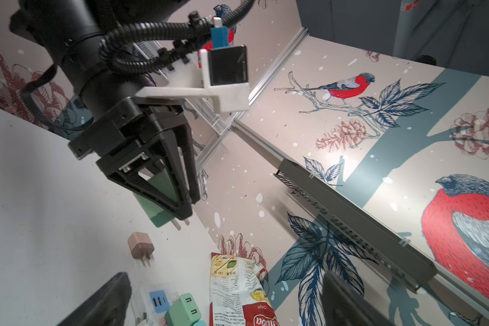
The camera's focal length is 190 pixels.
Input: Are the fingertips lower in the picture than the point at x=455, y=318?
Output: No.
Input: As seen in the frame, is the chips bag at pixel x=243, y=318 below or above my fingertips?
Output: Below.
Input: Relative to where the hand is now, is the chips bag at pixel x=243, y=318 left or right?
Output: Right.
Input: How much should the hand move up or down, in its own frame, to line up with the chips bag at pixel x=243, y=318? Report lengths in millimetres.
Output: Down 381 millimeters.
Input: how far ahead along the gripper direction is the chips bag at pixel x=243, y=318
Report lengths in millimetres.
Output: About 182 millimeters.
